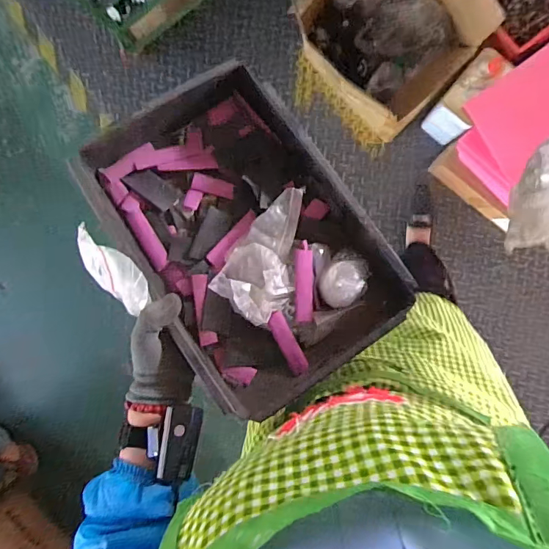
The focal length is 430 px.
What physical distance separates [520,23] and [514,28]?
0.016 m

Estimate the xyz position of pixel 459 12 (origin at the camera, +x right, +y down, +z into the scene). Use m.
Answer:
(0.471, -0.670, 1.095)

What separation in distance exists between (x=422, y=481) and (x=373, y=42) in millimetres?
1266

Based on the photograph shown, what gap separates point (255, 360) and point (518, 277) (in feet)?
3.739

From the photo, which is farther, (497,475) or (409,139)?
(409,139)

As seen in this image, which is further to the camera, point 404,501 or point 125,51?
point 125,51

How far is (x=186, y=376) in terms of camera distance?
0.449m

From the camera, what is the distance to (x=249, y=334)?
1.650 ft

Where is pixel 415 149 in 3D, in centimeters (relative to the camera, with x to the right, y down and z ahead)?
(44.3, -39.2, 134.3)

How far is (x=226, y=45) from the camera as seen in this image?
142.0 cm

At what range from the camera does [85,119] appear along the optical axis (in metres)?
1.491

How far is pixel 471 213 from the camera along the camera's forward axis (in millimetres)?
1321

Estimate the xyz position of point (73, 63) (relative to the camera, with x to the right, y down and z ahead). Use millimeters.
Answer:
(-682, -714, 1451)

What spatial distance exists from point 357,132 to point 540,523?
1.289 meters

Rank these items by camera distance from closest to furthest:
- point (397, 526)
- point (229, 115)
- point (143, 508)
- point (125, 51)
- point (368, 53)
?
point (397, 526)
point (143, 508)
point (229, 115)
point (368, 53)
point (125, 51)

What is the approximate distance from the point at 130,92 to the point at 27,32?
48.8 centimetres

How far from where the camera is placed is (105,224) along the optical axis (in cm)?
48.6

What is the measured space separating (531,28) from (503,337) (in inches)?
34.49

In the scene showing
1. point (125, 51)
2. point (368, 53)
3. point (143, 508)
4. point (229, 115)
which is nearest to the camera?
point (143, 508)

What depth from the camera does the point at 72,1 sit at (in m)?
1.330

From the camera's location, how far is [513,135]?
109.6 cm

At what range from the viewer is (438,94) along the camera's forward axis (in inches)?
45.65

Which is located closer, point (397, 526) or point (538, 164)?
point (397, 526)
